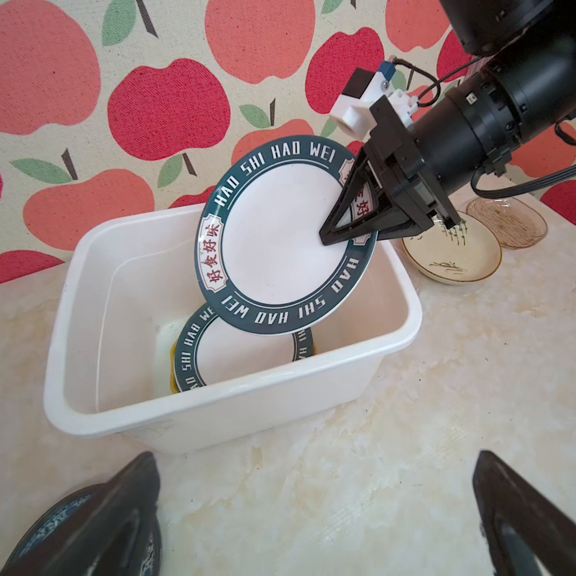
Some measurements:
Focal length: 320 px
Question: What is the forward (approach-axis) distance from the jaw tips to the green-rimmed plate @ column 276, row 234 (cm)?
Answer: Something like 23.7 centimeters.

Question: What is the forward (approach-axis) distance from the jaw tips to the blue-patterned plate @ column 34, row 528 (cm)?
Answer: Something like 13.2 centimeters.

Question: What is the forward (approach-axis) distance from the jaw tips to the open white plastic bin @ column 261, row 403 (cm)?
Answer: Something like 17.6 centimeters.

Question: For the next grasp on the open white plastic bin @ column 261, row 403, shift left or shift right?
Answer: I'm going with left.

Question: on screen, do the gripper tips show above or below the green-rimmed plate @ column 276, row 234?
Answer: The gripper tips appear below the green-rimmed plate @ column 276, row 234 in the image.

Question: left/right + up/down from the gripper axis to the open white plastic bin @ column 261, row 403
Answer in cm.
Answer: The gripper should go 5.2 centimeters to the left and 15.8 centimeters down.

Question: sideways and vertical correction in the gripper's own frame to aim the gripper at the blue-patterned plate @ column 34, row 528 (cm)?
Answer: To center the blue-patterned plate @ column 34, row 528 on the tool axis, the gripper moves 28.7 centimeters to the left and 27.3 centimeters down.

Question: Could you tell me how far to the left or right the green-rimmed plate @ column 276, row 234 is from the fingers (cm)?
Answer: Something like 3.4 centimeters to the left.

